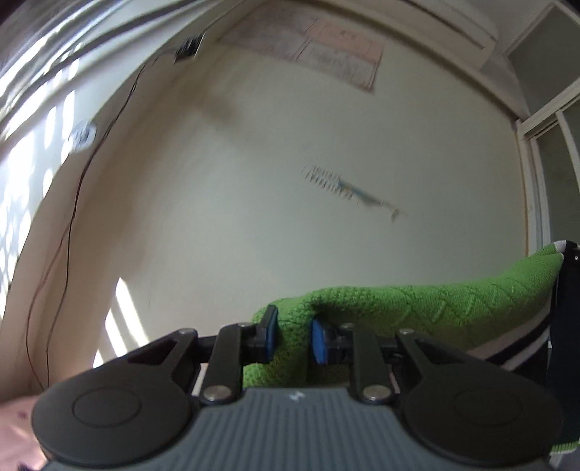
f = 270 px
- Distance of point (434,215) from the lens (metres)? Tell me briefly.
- The estimated depth of point (434,215) from the camera is 0.669 metres.
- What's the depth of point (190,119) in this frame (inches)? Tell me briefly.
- Point (190,119) lies at roughly 24.0 inches from the camera.
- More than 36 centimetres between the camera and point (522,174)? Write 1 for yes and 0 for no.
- 1
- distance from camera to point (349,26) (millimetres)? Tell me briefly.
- Point (349,26) lies at roughly 827 millimetres from the camera.
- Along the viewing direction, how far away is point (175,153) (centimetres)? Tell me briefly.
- Looking through the camera, point (175,153) is about 58.5 centimetres away.
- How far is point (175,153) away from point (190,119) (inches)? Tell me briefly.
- A string stretched from point (175,153) to point (190,119) would measure 4.3 inches.
